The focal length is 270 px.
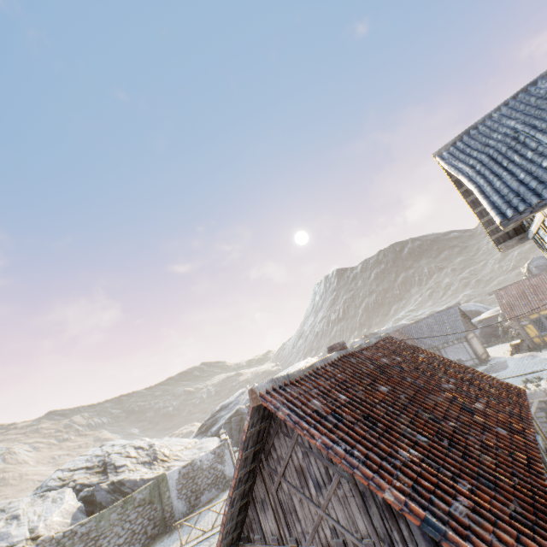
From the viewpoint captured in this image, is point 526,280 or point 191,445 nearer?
point 526,280

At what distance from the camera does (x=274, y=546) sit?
5523 mm

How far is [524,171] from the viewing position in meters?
5.27

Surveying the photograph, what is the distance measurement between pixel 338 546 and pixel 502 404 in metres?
5.48

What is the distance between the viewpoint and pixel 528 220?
7.28 metres

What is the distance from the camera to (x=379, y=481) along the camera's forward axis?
3717mm

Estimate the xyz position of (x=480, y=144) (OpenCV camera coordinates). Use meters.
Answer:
(5.09, -3.16, 6.71)

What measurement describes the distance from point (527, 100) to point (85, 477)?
34.5m

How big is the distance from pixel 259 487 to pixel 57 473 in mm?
28953

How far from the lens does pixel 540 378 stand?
17141mm

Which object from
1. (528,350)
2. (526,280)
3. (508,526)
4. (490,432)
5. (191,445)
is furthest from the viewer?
(191,445)

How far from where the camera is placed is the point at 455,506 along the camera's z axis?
11.8 ft

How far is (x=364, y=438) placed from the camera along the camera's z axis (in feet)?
15.0

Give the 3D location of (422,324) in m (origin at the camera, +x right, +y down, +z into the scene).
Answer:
(17.45, 5.95, 32.00)

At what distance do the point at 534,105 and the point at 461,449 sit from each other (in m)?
7.56

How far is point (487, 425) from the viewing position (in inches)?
231

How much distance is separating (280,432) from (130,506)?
1886 centimetres

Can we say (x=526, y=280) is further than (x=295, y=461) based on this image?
Yes

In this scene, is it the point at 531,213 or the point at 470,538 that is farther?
the point at 531,213

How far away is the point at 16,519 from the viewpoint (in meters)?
16.3

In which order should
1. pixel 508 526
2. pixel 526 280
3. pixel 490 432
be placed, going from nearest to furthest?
1. pixel 508 526
2. pixel 490 432
3. pixel 526 280

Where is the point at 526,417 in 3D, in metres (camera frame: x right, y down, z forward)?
(6.11, 3.47, 6.60)

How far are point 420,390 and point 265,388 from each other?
4089 mm
